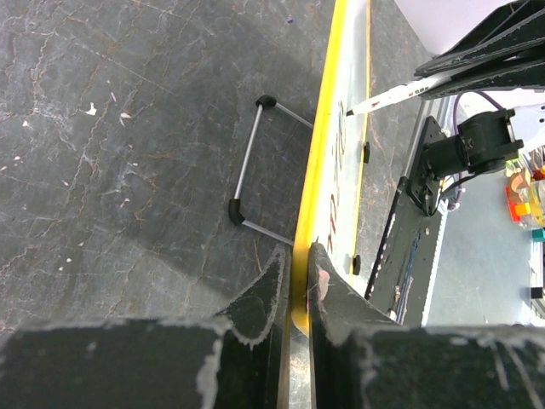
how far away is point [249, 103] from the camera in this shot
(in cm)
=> Depth: 40.4 cm.
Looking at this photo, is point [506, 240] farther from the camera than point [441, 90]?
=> yes
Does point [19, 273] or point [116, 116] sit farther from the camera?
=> Point [116, 116] is the farther one.
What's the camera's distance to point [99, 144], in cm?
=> Close to 30.0 cm.
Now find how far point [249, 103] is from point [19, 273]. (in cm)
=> They're about 25.8 cm apart.
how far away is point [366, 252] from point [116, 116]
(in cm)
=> Close to 32.6 cm.
